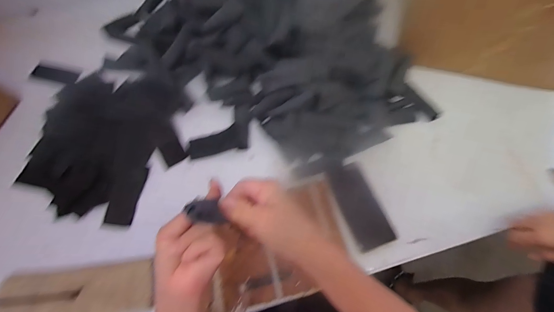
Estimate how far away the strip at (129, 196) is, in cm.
52.2
